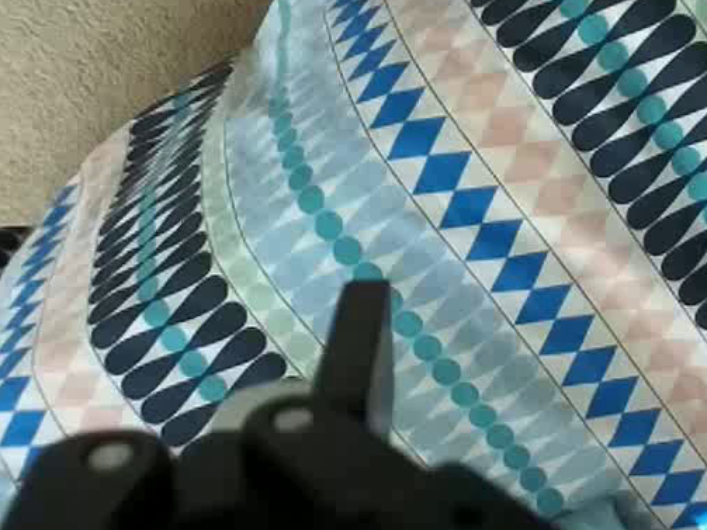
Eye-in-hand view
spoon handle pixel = Spoon handle not visible.
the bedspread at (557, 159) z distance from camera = 57.3 cm.
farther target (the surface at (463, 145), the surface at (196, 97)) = The surface at (196, 97).
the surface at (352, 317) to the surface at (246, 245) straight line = 48.5 cm.
